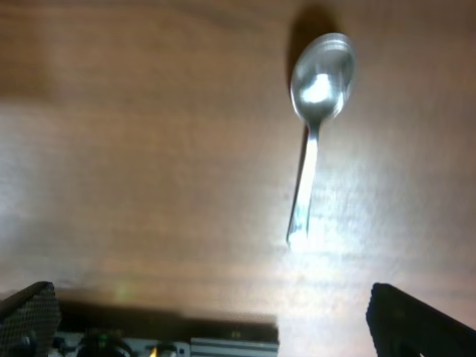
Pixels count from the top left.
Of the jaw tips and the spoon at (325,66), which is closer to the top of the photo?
the spoon at (325,66)
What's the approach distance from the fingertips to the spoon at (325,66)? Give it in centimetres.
about 16.6cm
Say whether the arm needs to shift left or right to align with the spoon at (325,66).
right
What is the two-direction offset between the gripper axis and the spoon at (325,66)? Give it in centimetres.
right by 7.9cm, up by 4.9cm
